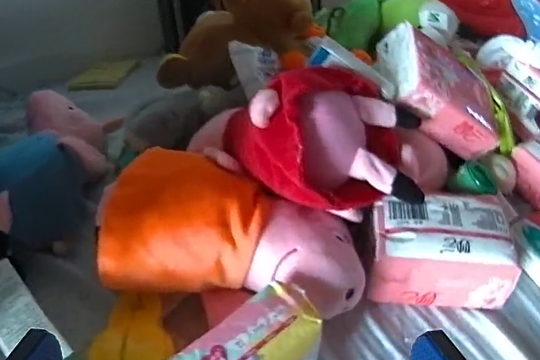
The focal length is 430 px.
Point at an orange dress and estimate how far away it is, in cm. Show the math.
Pixel: (182, 225)
Opposite edges: (103, 214), (260, 237)
Apparent size = √((260 − 103)² + (237 − 214)²) = 159 px
Physical size ≈ 10.3 cm
Distance = focal length × physical size ÷ apparent size = 430 × 10.3 ÷ 159 = 27.9 cm
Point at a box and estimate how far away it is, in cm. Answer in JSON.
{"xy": [446, 250], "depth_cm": 27.1}
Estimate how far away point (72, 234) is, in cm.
38.4
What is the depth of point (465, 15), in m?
0.721
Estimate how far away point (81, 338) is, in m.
0.305
